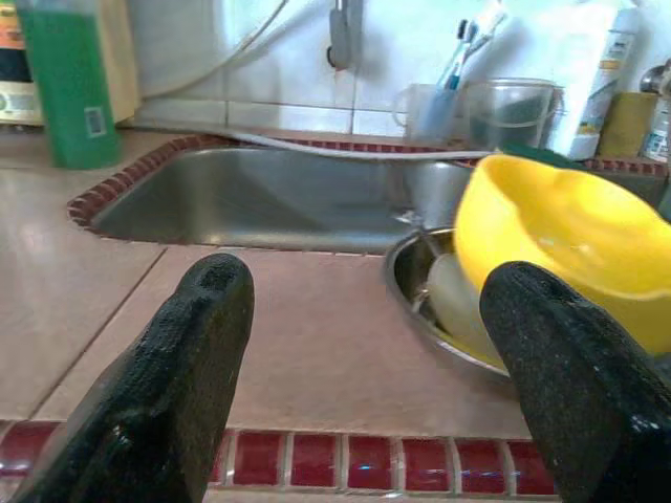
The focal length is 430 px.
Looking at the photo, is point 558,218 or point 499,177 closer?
point 499,177

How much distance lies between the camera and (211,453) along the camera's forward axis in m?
0.08

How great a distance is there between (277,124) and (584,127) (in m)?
0.43

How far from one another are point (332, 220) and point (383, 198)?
8.0cm

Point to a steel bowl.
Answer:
(414, 299)

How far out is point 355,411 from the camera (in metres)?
0.17

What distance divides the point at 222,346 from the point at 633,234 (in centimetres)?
22.2

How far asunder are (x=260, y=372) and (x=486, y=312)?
11.3 cm

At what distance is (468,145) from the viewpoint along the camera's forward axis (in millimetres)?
582

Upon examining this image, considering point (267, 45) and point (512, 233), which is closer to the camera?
point (512, 233)

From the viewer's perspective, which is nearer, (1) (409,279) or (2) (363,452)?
(2) (363,452)

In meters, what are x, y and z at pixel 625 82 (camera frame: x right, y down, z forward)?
(0.433, -0.251, 0.639)

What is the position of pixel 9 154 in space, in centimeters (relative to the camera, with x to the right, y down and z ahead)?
(-33.8, -9.5, 43.2)

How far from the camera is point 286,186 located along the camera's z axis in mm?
599

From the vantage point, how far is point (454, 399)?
0.18 metres

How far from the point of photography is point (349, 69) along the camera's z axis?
0.62 meters

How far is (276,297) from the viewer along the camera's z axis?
0.24m

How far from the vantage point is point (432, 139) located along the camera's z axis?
23.87 inches
